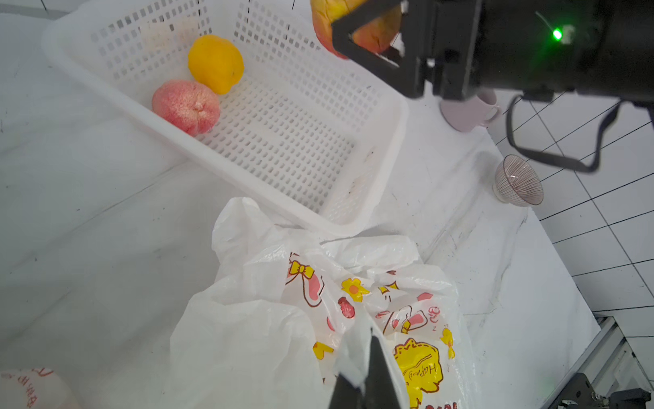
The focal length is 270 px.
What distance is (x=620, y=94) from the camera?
4.83 inches

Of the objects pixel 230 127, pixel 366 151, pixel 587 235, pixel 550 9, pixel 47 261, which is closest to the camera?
pixel 550 9

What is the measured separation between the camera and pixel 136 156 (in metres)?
0.347

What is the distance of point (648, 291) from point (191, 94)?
864 millimetres

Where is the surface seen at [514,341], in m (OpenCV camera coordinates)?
(0.317, 0.216, 0.432)

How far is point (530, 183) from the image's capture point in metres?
0.550

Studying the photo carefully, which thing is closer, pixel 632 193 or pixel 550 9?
pixel 550 9

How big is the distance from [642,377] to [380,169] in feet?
2.289

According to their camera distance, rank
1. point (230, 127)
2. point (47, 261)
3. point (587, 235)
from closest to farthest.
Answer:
1. point (47, 261)
2. point (230, 127)
3. point (587, 235)

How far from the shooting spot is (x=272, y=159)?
0.407 m

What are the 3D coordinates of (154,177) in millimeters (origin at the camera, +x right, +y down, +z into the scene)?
(-202, -31, 344)

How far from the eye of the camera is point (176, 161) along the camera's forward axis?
0.360 metres

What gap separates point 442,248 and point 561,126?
1.396 ft

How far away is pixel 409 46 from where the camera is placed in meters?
0.152

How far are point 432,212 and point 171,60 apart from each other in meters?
0.462

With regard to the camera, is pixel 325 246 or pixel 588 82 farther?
pixel 325 246

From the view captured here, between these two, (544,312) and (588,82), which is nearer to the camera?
(588,82)

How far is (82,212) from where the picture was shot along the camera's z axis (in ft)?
1.010

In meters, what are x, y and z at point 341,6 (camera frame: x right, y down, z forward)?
(0.010, -0.124, 0.177)

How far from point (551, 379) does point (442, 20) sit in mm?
567

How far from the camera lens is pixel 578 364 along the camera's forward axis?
457 millimetres

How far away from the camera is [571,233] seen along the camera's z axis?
0.579 meters

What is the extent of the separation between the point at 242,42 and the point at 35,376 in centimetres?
41.4
